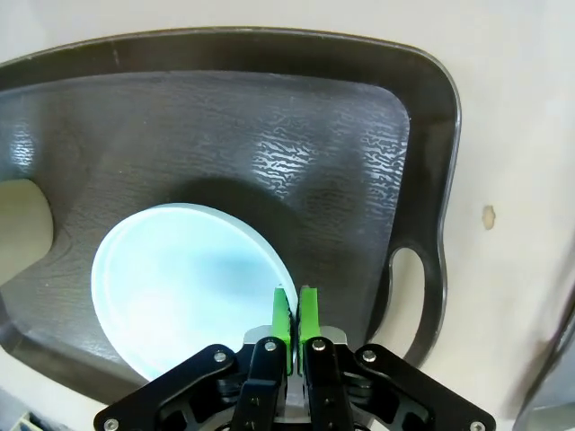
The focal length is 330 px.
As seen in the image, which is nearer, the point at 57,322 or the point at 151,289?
the point at 151,289

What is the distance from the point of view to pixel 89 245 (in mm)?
206

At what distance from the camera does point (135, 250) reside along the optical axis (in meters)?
0.155

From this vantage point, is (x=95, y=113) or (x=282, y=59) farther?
(x=95, y=113)

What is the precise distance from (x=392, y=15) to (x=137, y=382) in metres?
0.337

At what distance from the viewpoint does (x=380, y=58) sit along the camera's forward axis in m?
0.137

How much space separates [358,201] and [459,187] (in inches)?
2.43

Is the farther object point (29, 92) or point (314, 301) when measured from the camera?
point (29, 92)

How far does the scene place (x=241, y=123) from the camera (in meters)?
0.171

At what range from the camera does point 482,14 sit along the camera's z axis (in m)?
0.139

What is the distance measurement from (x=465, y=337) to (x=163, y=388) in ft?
0.676

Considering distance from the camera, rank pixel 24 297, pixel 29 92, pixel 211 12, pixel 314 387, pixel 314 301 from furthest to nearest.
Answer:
pixel 24 297, pixel 29 92, pixel 211 12, pixel 314 301, pixel 314 387

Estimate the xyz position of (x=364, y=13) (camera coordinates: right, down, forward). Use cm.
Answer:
(4.1, -11.2, 14.9)

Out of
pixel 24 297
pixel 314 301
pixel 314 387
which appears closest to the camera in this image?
pixel 314 387

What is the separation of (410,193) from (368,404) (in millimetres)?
112

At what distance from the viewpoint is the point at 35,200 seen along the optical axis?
0.625 ft

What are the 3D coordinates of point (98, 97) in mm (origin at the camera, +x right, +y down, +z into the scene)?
(-121, -78, 173)

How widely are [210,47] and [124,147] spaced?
3.26 inches

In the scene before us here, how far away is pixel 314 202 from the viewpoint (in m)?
0.180

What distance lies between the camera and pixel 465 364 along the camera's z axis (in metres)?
0.209

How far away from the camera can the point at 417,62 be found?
13.2 centimetres

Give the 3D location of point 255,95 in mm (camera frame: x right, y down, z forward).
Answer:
(-18, -67, 166)

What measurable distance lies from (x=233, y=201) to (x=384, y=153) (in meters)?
0.089
